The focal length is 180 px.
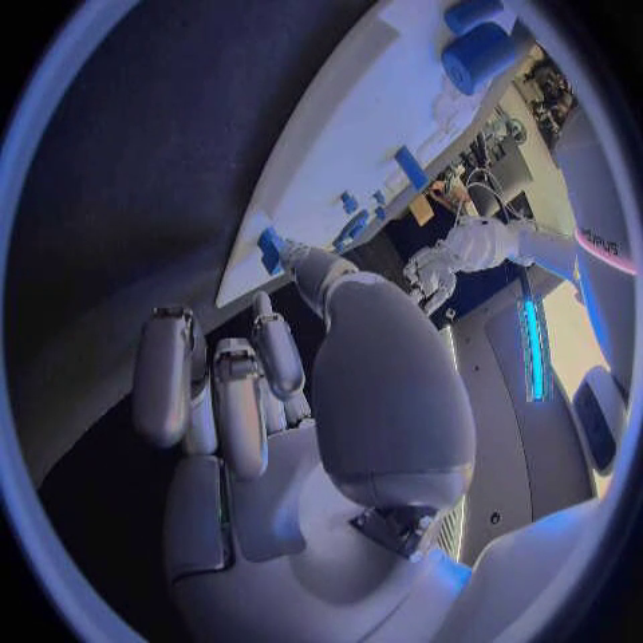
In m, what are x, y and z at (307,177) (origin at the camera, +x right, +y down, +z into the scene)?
(-0.005, -0.068, 0.094)

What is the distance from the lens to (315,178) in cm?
10.0

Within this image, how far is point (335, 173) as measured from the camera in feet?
0.358

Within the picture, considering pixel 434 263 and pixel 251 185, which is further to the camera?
pixel 434 263

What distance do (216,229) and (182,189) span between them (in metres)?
0.039

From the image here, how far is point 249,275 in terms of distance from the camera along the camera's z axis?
18.1 cm

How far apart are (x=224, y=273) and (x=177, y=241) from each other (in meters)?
0.064

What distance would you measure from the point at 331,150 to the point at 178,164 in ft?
0.256

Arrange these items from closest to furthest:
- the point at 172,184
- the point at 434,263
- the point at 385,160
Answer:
1. the point at 172,184
2. the point at 385,160
3. the point at 434,263

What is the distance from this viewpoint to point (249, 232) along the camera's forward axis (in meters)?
0.120

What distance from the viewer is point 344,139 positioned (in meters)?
0.083

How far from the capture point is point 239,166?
7.7cm

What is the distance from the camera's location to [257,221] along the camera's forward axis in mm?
117

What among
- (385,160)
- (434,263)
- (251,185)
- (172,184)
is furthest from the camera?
(434,263)

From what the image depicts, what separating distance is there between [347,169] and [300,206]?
0.042 m

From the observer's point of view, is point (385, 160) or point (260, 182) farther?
point (385, 160)

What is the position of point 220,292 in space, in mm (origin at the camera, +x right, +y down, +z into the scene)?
(-93, -23, 162)

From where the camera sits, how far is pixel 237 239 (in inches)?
4.73

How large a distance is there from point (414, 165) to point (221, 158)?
0.162m

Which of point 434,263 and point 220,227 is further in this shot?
point 434,263

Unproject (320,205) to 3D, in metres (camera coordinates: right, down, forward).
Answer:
(0.004, -0.079, 0.141)

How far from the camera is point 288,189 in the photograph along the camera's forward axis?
93 mm

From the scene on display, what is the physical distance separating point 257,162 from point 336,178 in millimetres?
60
